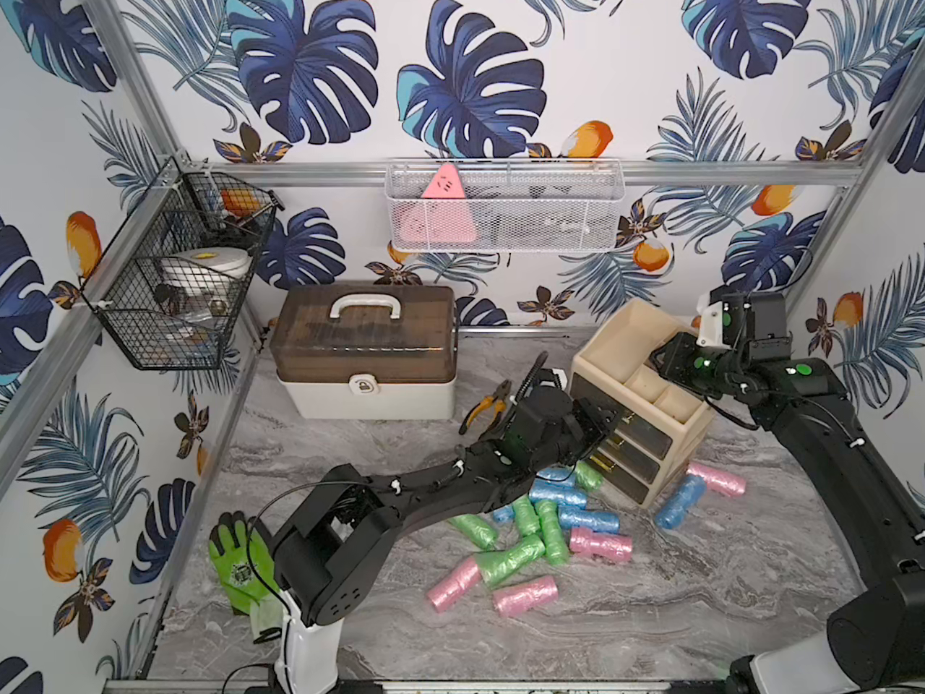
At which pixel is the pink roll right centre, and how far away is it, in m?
(613, 549), 0.887 m
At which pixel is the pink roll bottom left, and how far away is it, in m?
(468, 571), 0.874 m
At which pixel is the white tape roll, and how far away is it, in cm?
(210, 265), 82.0 cm
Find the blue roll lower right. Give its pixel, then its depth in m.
(569, 517), 0.918 m
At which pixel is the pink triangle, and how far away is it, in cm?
(444, 219), 91.0 cm
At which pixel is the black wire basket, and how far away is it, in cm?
(175, 283), 82.1 cm
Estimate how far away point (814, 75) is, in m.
0.845
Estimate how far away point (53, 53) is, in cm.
69.2
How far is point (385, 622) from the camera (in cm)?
84.7
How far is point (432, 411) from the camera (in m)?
1.080
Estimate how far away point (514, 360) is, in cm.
118.8
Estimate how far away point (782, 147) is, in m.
0.946
